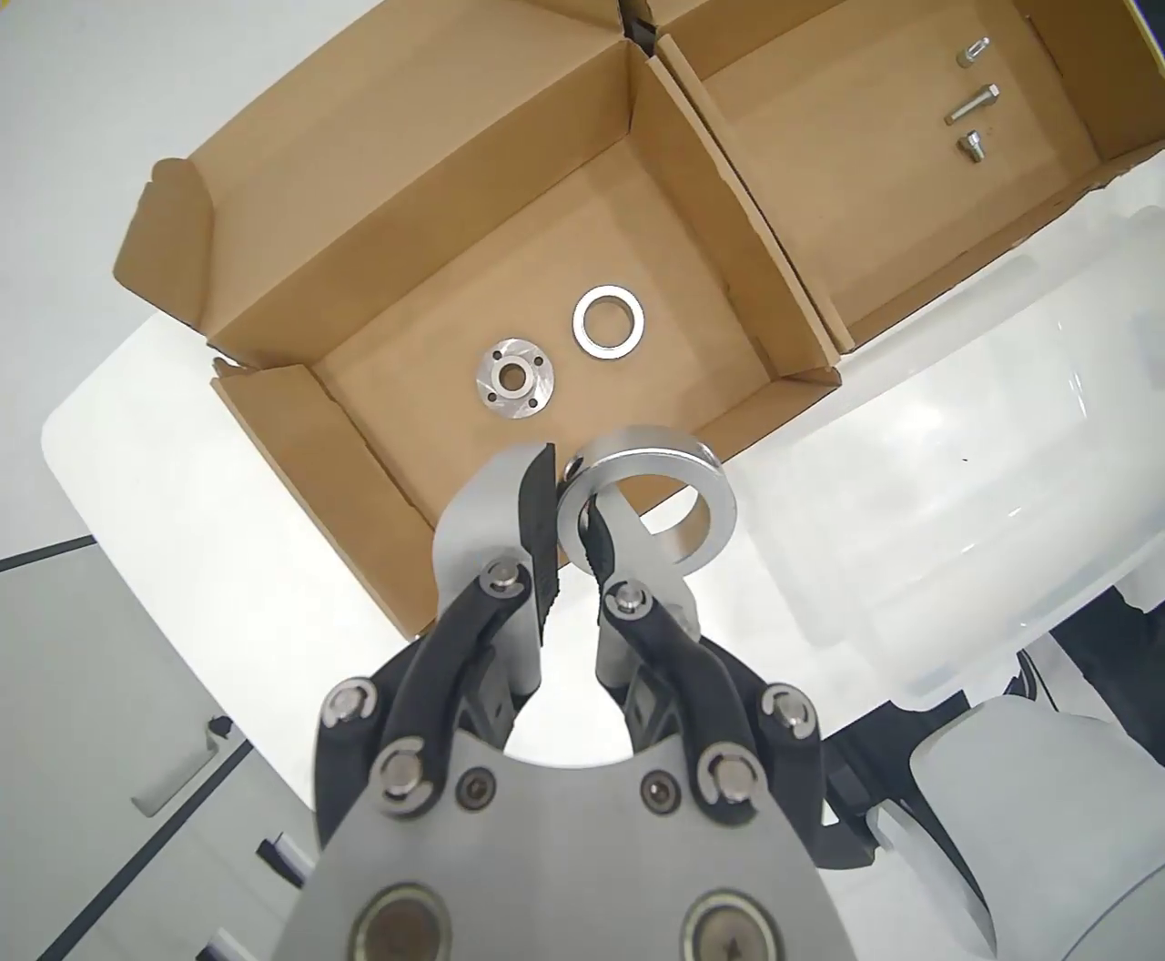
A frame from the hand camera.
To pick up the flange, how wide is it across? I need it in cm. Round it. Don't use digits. Six centimetres.
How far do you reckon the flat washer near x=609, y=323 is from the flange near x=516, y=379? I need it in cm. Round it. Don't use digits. Eight centimetres.
